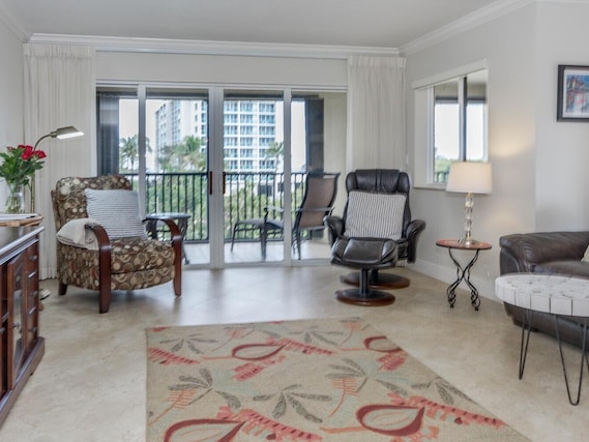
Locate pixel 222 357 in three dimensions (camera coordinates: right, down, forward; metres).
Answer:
(-0.40, 0.76, 3.11)

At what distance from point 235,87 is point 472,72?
2462mm

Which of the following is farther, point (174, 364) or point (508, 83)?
point (508, 83)

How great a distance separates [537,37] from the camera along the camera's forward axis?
4.07m

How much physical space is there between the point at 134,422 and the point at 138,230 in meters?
2.84

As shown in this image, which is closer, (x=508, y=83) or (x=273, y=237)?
(x=508, y=83)

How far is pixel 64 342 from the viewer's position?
3435 mm

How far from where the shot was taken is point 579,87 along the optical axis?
4.11m

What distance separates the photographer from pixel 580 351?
125 inches

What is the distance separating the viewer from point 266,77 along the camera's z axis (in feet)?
19.8

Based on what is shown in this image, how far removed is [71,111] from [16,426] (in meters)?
3.96

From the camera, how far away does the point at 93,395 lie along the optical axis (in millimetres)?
2600

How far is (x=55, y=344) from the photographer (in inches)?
133

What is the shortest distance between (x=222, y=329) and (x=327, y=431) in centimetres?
160

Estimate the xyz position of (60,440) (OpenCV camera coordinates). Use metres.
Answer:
(-0.90, 0.85, 2.17)

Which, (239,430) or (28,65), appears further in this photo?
(28,65)

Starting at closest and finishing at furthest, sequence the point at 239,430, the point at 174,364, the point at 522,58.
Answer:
the point at 239,430 < the point at 174,364 < the point at 522,58

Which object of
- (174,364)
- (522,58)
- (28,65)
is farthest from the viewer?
(28,65)

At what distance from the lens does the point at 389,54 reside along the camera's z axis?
20.4 ft

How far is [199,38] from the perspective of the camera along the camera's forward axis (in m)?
5.68

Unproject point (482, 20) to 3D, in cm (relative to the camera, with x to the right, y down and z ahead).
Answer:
(160, -170, 469)

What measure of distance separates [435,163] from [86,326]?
3.80 m

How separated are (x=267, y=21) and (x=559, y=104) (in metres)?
2.55
